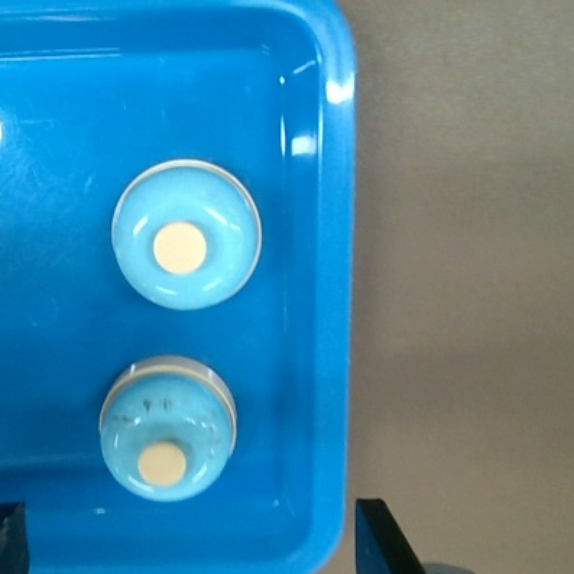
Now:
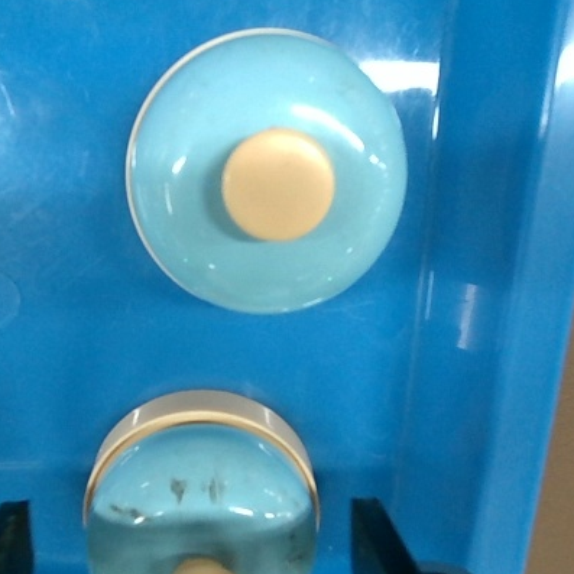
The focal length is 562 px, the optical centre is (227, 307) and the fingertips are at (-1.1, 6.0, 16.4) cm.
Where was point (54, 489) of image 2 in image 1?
[83, 417]
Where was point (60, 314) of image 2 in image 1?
[81, 315]
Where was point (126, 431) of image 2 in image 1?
[122, 379]
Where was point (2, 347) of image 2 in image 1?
[49, 336]
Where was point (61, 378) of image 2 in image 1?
[84, 351]
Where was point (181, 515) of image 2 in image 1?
[149, 418]
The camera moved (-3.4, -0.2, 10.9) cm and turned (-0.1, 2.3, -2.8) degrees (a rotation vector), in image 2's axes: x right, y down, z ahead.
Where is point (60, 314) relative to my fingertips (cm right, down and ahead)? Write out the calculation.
In image 1: (81, 315)
Lens distortion: small
Corrected for the turn = (81, 315) rotated by (0.1, -2.3, 2.8) degrees = (56, 306)
Shift in y = 306 - 314 = -8 px, too small to triangulate
Depth by eye: about 14.9 cm
Right of the camera = (x - centre x) * depth / focal length = (60 - 227) * 14.9 / 562 = -4.4 cm
Down from the camera = (y - centre y) * depth / focal length = (314 - 307) * 14.9 / 562 = 0.2 cm
From the fingertips = (right, down, depth) - fingertips = (-4.4, 0.2, 14.9) - (-1.1, 6.0, 16.4) = (-3.3, -5.8, -1.5) cm
Between the fingers? no
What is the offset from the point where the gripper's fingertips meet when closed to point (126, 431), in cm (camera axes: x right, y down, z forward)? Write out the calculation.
In image 1: (122, 379)
Lens distortion: small
Corrected for the turn = (122, 379) rotated by (0.1, -2.3, 2.8) degrees = (95, 373)
Shift in y = 373 - 431 = -58 px
Pixels from centre = 373 - 307 = 66 px
Depth = (focal length * move down - pixels from centre * move ahead) / shift = (562 * (-0.2) - 66 * 10.9) / (-58) = (-112.4 - 719.4) / (-58) = -831.8 / (-58) = 14.3 cm
Right of the camera = (x - centre x) * depth / focal length = (126 - 227) * 14.3 / 562 = -2.6 cm
Down from the camera = (y - centre y) * depth / focal length = (431 - 307) * 14.3 / 562 = 3.2 cm
From the fingertips = (right, down, depth) - fingertips = (-2.6, 3.2, 14.3) - (-1.1, 6.0, 16.4) = (-1.5, -2.8, -2.1) cm
Between the fingers? no
